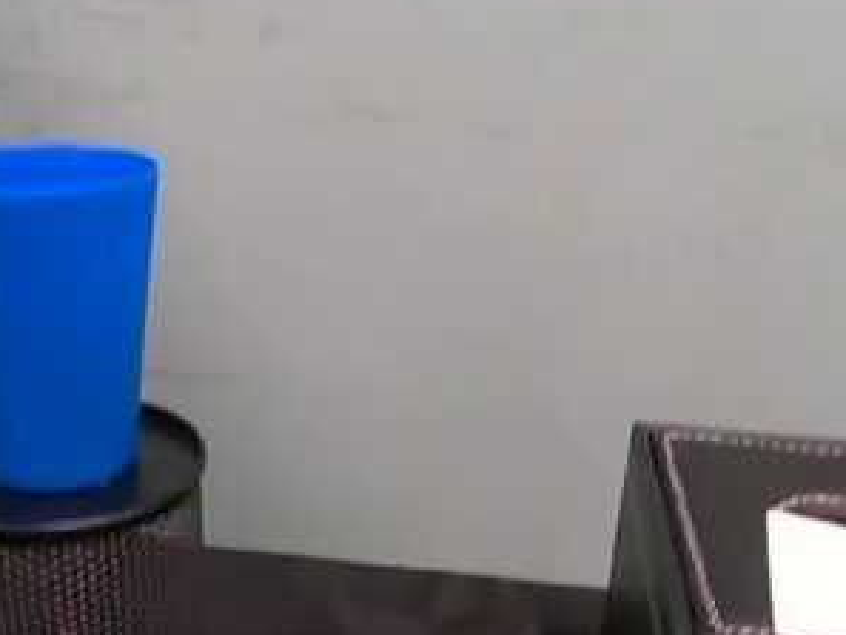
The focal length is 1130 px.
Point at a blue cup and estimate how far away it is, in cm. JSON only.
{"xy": [35, 232], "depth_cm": 26.2}
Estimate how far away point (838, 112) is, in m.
0.641
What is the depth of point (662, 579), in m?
0.275
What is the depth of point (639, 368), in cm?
72.0
